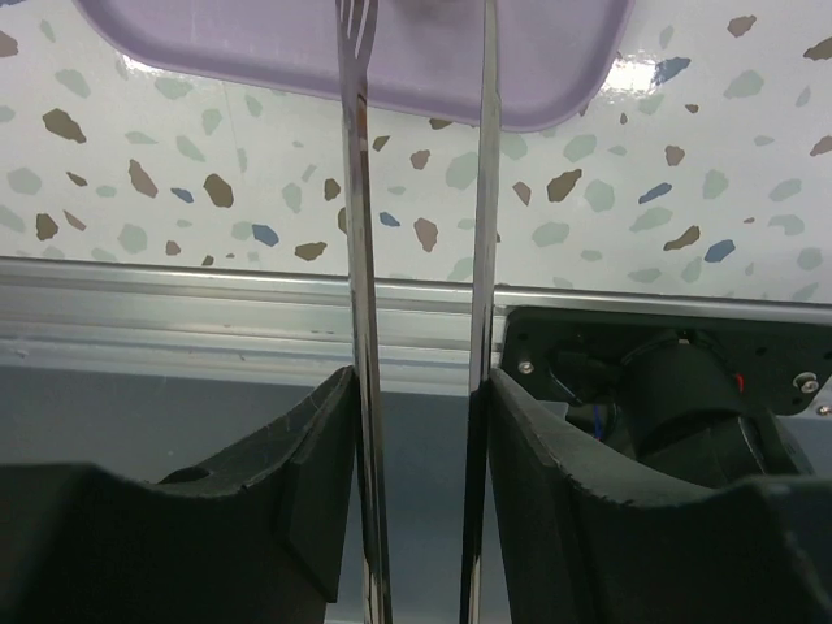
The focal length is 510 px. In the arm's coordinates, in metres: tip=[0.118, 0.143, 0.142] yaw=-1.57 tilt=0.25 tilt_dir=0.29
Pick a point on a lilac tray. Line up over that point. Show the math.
Lilac tray: at (559, 44)
Spot straight below the gripper: (443, 191)
Offset right in the picture ≈ 0.047 m
Offset up in the picture ≈ 0.069 m
Picture right, in the arm's axes = (cos(yaw), sin(yaw)) = (cos(-1.57), sin(-1.57)) = (0.001, -1.000)
Picture up, in the arm's axes = (-sin(yaw), cos(yaw)) = (1.000, 0.001)
Move = offset right * picture right + offset up * picture up = 0.047 * (0.001, -1.000) + 0.069 * (1.000, 0.001) = (0.069, -0.047) m
New position = tip + move = (0.118, 0.143) + (0.069, -0.047) = (0.187, 0.096) m
Distance to move = sqrt(0.069^2 + (-0.047)^2) = 0.083 m
Lined up already (within 0.02 m)? 0.083 >= 0.02, so no
